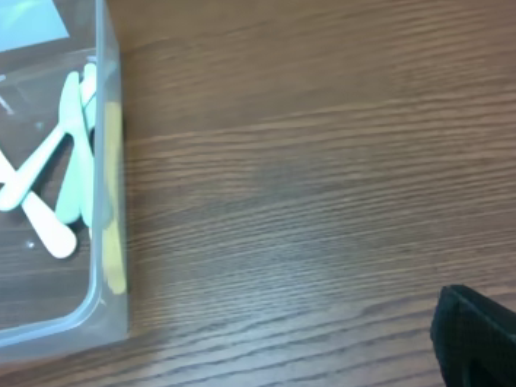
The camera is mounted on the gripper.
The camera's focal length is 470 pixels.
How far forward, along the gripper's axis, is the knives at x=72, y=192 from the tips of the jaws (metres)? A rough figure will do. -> 0.26 metres
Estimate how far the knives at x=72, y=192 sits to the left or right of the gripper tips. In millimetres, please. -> left by 108 millimetres
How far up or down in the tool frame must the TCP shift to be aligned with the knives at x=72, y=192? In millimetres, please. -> down by 131 millimetres
